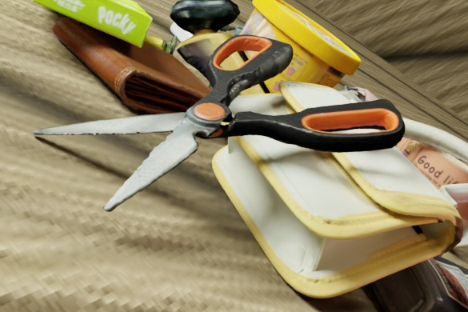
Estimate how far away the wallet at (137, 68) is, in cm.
58.7
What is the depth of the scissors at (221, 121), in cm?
45.9
